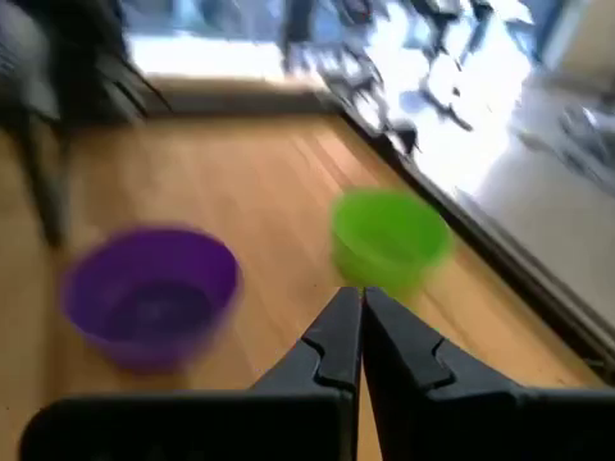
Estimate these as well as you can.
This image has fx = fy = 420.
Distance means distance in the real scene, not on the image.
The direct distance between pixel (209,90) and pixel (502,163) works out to 2.523 m.
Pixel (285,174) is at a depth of 0.521 m.
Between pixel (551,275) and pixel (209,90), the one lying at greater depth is pixel (551,275).
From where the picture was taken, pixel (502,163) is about 2.703 m away.
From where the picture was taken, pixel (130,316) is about 0.321 m away.
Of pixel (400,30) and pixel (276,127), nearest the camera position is pixel (276,127).
